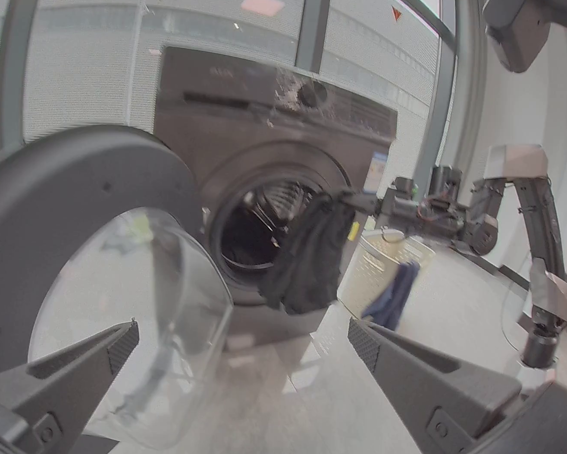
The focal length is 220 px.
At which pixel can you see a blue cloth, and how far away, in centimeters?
(395, 296), 84.3 centimeters

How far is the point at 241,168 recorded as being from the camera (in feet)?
1.43

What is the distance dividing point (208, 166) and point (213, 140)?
2.01 inches

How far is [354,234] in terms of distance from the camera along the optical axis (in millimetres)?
665

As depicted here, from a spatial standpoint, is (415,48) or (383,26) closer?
(383,26)

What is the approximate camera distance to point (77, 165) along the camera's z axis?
0.10 m

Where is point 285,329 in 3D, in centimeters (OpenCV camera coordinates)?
(1.6, 36.0, 75.8)

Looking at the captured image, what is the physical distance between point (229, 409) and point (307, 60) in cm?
149.9

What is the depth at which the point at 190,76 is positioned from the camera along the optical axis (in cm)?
30.3

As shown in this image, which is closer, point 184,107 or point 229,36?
point 184,107

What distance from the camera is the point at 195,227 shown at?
367 millimetres

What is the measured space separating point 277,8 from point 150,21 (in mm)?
672

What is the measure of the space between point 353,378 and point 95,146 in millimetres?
943

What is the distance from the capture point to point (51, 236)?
94 mm

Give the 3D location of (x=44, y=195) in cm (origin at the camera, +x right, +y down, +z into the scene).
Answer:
(-13.7, -1.6, 8.3)

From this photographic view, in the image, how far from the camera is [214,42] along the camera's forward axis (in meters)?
0.84

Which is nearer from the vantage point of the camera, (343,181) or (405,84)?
(343,181)

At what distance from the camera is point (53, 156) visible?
8.9cm
